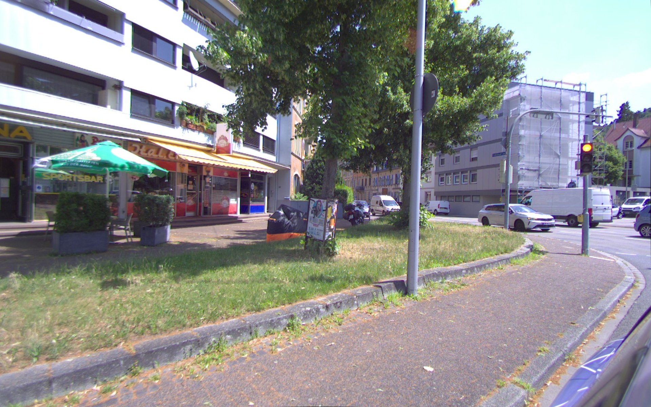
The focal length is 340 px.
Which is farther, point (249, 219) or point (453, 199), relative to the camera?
point (453, 199)

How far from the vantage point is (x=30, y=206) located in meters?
11.3

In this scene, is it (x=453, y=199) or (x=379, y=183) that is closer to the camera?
(x=453, y=199)

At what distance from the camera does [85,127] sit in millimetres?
11760

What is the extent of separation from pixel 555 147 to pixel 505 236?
33031mm

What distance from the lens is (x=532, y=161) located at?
118ft

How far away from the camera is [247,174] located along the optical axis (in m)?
19.9

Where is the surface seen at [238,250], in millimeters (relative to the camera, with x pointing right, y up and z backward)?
(-1820, -1078, -7390)

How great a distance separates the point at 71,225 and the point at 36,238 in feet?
11.5

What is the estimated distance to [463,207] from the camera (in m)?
44.8

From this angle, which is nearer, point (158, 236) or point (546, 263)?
point (546, 263)

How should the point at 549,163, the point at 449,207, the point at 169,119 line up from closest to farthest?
the point at 169,119 < the point at 549,163 < the point at 449,207

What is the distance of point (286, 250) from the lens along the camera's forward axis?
7.39 m

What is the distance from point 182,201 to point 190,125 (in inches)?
141

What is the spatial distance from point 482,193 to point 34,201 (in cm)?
4166

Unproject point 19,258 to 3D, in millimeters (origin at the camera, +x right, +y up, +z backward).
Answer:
(-6269, -1176, -6987)

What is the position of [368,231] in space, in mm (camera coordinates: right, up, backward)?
(1668, -1076, -11936)

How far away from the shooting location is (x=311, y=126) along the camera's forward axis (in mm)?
7123

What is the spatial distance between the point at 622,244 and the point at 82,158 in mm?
17413

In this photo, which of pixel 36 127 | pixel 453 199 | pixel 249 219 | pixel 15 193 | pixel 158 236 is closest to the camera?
pixel 158 236

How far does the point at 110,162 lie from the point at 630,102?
300 ft

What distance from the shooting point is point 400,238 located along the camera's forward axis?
981 cm

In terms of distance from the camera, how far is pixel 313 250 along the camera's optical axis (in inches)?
280
